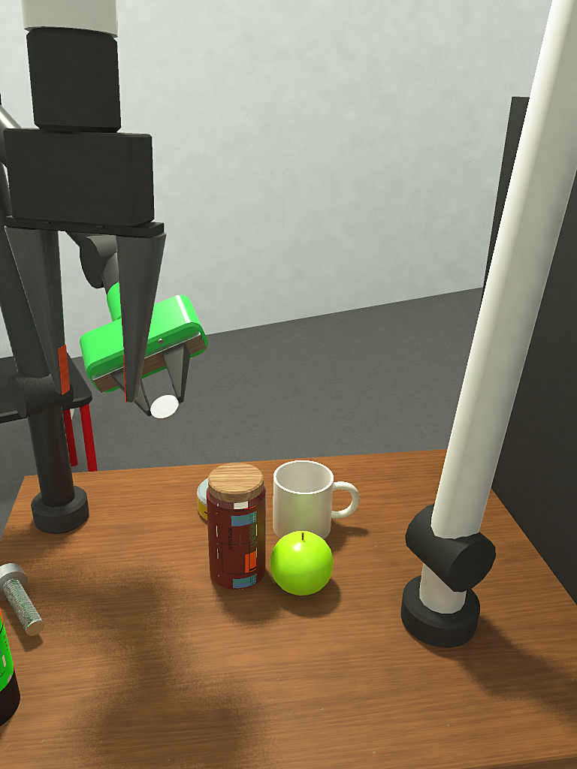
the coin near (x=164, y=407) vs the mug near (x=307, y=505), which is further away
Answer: The mug
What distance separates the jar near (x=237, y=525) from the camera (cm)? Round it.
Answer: 73 cm
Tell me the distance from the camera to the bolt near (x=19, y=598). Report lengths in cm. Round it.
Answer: 73 cm
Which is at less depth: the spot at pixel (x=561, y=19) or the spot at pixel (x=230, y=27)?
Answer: The spot at pixel (x=561, y=19)
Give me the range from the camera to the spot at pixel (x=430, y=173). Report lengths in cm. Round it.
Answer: 394 cm
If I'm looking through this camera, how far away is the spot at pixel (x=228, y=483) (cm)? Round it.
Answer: 73 cm
